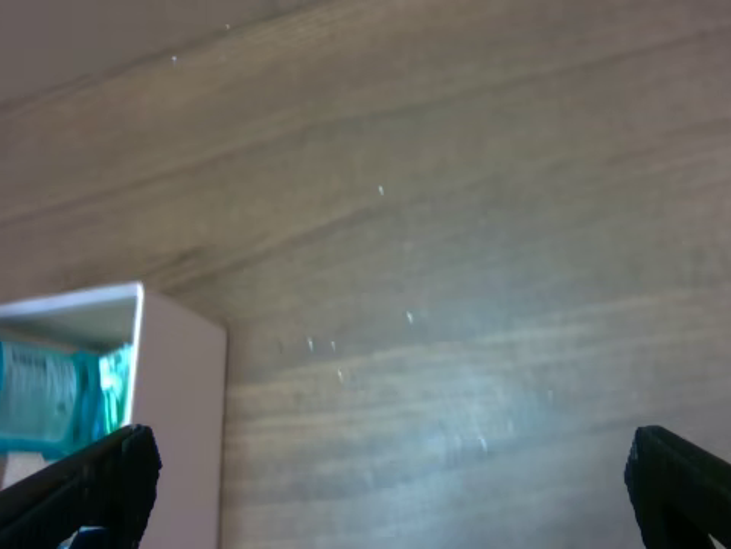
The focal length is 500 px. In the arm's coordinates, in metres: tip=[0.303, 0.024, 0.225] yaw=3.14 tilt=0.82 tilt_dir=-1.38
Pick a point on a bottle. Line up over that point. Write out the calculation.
Bottle: at (8, 398)
Spot straight below the gripper: (461, 464)
Offset right in the picture ≈ -0.263 m
Offset up in the picture ≈ 0.034 m
Picture right, in the arm's axes = (cos(yaw), sin(yaw)) = (cos(3.14), sin(3.14)) = (-1.000, 0.002)
Picture up, in the arm's axes = (-sin(yaw), cos(yaw)) = (-0.002, -1.000)
Move = offset right · picture right + offset up · picture up = -0.263 · (-1.000, 0.002) + 0.034 · (-0.002, -1.000) = (0.263, -0.035) m
New position = tip + move = (0.303, 0.024) + (0.263, -0.035) = (0.566, -0.011) m
Length of the move = √(0.263² + (-0.035)²) = 0.265 m
Lined up to begin with (within 0.02 m)? 0.265 ≥ 0.02, so no
